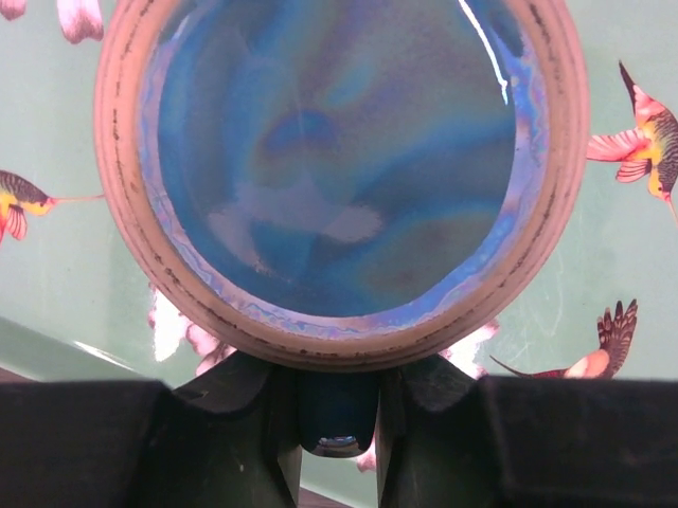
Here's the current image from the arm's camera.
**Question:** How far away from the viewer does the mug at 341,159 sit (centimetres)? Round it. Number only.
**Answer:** 9

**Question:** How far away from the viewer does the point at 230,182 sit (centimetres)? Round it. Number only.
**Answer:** 9

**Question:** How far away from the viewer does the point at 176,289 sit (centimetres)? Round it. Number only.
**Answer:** 9

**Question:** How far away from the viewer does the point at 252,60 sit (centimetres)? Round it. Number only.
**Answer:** 9

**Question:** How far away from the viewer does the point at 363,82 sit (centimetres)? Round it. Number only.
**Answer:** 8

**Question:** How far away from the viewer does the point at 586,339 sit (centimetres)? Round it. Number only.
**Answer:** 20

